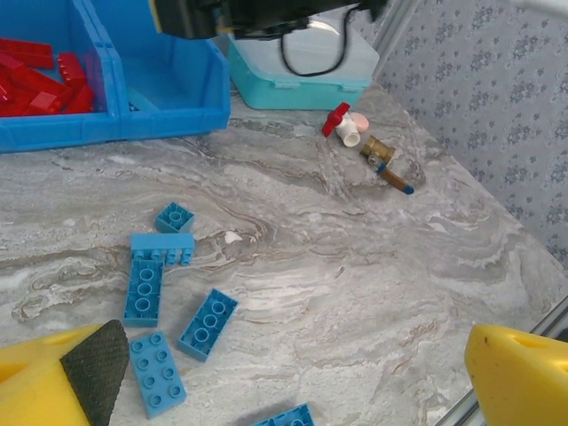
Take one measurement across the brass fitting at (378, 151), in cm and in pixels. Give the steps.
Actual span ≈ 5.3 cm
Opposite edges: (365, 144), (390, 158)
Span in the image = √((390 − 365)² + (158 − 144)²) = 29 px
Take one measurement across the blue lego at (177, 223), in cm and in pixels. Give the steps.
Actual span ≈ 3.8 cm
Opposite edges: (160, 213), (188, 229)
Span in the image = √((188 − 160)² + (229 − 213)²) = 32 px
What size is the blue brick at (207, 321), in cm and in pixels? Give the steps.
Actual span ≈ 6.6 cm
Opposite edges: (189, 354), (223, 295)
Span in the image = √((223 − 189)² + (354 − 295)²) = 68 px
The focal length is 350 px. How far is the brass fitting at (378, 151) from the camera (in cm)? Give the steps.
Distance = focal length × actual span ÷ span in the image = 350 × 5.3 ÷ 29 = 64.0 cm
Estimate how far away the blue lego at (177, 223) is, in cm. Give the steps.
Distance = focal length × actual span ÷ span in the image = 350 × 3.8 ÷ 32 = 41.6 cm
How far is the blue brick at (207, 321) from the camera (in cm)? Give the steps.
Distance = focal length × actual span ÷ span in the image = 350 × 6.6 ÷ 68 = 34.0 cm
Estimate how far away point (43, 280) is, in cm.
33.0
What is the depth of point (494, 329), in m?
0.083
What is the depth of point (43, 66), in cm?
50.5
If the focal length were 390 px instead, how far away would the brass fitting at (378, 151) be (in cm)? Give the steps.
Distance = focal length × actual span ÷ span in the image = 390 × 5.3 ÷ 29 = 71.3 cm
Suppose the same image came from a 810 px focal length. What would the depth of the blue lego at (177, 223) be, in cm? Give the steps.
Distance = focal length × actual span ÷ span in the image = 810 × 3.8 ÷ 32 = 96.2 cm
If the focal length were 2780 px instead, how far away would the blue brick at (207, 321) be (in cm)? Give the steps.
Distance = focal length × actual span ÷ span in the image = 2780 × 6.6 ÷ 68 = 269.8 cm
